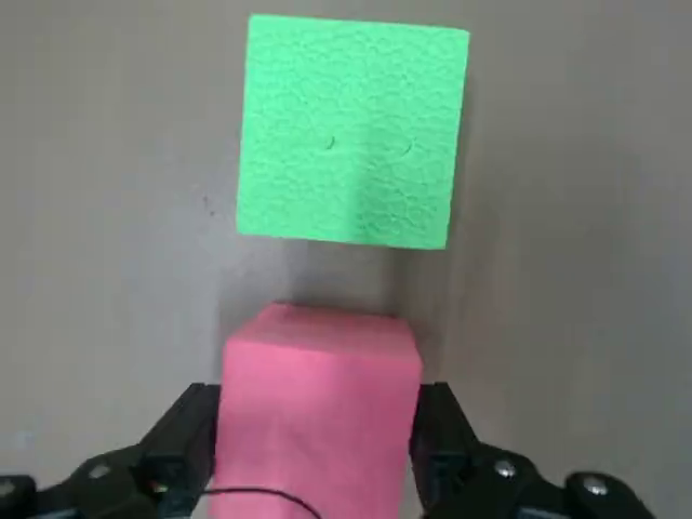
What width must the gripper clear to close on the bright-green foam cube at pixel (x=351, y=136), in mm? 59
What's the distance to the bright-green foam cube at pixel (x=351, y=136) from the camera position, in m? 0.11
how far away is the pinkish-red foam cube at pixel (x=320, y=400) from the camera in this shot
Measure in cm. 12
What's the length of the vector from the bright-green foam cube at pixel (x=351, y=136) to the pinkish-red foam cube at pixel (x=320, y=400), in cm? 8
